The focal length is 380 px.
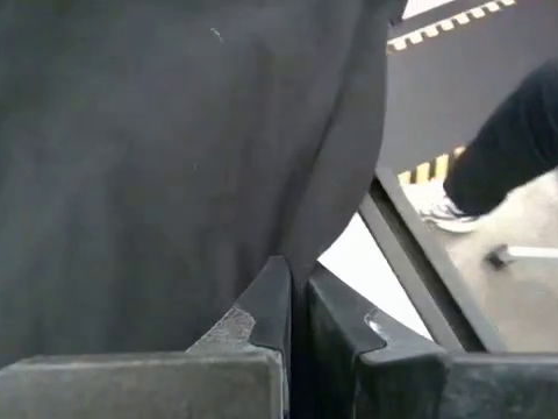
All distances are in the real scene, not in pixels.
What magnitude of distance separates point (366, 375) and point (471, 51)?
5.126ft

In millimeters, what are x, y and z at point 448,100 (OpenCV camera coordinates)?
(548, -354, 1251)

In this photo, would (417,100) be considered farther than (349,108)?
Yes

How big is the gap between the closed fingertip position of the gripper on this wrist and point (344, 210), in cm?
2.6

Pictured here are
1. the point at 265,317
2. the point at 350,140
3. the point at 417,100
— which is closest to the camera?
the point at 265,317

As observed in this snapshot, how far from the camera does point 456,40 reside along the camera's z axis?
1.378m

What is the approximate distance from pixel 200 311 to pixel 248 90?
0.283 ft

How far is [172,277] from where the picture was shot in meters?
0.137

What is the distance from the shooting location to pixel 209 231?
0.457 ft

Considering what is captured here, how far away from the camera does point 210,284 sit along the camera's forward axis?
13.3cm

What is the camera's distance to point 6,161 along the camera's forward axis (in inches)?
6.23

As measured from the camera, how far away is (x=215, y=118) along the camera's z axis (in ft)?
0.490

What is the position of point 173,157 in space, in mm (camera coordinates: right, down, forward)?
(-42, -20, 147)

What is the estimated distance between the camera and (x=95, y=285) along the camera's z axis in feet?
0.448

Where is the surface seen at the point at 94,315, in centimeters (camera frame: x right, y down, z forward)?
(-6.8, 3.9, 13.3)

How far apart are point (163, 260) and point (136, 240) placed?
0.045 ft

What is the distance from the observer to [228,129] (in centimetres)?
14.8

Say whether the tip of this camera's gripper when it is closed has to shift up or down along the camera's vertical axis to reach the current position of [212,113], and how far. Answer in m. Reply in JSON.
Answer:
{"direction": "up", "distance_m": 0.059}

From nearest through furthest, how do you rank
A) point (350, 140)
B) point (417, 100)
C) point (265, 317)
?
point (265, 317) < point (350, 140) < point (417, 100)

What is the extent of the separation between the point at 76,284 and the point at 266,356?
0.127m

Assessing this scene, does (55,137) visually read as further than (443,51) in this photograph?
No

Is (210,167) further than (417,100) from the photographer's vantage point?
No

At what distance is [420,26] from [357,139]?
1520 millimetres

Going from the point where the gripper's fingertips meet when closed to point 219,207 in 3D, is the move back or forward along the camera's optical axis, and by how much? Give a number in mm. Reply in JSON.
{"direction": "forward", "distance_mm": 32}

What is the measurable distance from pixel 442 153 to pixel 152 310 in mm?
1176

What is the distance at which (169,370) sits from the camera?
3.4cm

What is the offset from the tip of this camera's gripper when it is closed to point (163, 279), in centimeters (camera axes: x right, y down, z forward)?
(-4.7, 0.6, 2.7)
